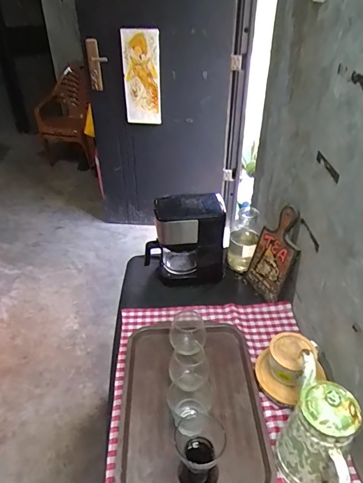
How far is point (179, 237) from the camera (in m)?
1.013
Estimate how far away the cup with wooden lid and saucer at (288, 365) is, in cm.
80.8
